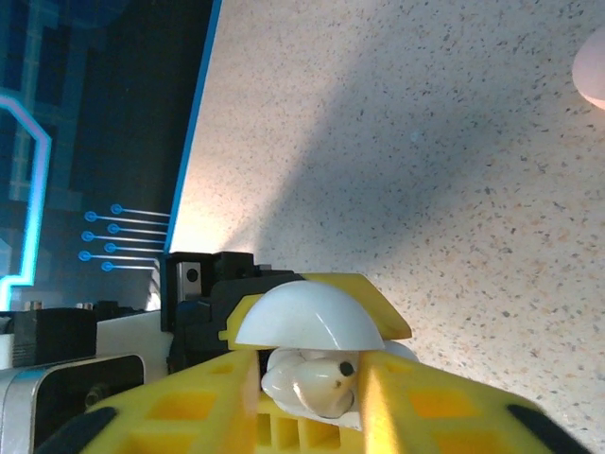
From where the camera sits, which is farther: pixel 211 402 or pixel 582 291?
pixel 582 291

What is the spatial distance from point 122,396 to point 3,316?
0.083 metres

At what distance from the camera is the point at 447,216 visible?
24.8 cm

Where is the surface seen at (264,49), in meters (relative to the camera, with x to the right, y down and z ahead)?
(-0.051, -0.231, 0.469)

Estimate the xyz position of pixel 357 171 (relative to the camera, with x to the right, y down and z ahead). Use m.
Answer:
(0.046, -0.051, 0.317)

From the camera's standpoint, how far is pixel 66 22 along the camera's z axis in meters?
0.546

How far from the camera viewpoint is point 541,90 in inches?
8.24

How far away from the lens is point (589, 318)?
0.182 m

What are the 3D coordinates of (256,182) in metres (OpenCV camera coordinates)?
(-0.057, -0.059, 0.450)

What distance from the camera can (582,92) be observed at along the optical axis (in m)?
0.173

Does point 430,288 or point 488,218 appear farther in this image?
point 430,288

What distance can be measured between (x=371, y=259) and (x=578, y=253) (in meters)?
0.139

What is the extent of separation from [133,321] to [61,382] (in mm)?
56

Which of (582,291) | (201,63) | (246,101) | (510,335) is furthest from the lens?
(201,63)

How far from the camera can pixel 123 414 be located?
0.202 feet

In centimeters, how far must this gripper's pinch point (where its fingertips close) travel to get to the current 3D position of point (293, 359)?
0.5

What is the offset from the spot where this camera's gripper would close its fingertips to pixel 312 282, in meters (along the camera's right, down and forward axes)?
(0.001, -0.021, 0.008)

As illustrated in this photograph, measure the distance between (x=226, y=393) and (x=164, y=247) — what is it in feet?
2.330

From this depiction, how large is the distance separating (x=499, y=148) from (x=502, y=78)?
0.045 m

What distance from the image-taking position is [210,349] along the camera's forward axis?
5.41 inches

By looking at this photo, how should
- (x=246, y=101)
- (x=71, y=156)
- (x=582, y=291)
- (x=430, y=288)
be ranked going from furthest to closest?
(x=71, y=156) → (x=246, y=101) → (x=430, y=288) → (x=582, y=291)

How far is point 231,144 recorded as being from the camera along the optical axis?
51.7 cm

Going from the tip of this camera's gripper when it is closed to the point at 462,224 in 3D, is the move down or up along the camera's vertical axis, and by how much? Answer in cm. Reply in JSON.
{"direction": "up", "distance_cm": 3.9}

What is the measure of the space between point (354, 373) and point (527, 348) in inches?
6.38

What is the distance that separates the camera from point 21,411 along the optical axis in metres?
0.092

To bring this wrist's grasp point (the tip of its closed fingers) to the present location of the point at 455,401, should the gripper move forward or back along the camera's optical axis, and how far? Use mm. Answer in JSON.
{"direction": "back", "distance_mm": 23}

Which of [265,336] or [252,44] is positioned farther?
[252,44]
